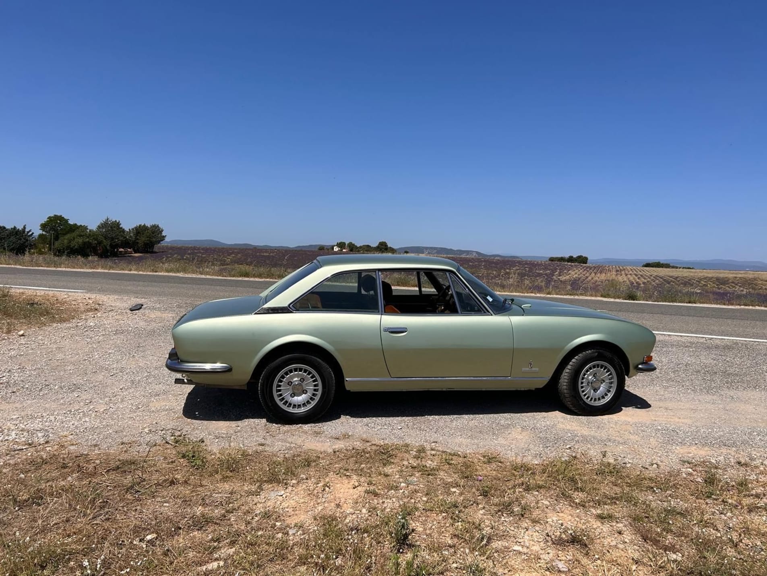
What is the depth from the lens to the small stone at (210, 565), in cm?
223.2
